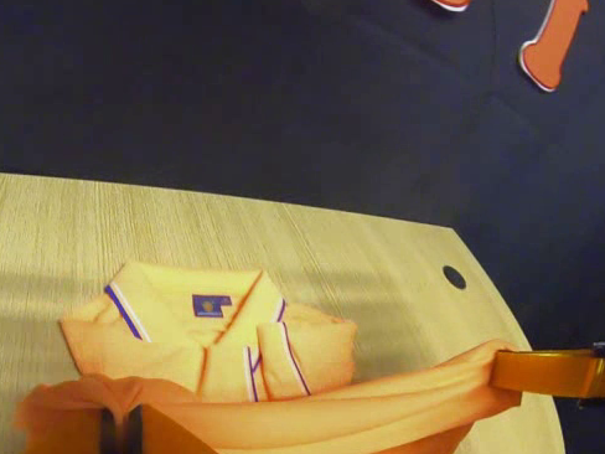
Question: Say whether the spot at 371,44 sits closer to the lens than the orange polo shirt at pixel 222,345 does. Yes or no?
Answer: no

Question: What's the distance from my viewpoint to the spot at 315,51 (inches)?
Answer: 15.7 inches

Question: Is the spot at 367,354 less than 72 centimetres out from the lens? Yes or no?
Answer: yes

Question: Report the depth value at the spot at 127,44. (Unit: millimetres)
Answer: 343 millimetres

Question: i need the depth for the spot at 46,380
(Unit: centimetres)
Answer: 23.1 centimetres

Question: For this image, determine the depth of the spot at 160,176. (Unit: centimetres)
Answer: 49.2 centimetres

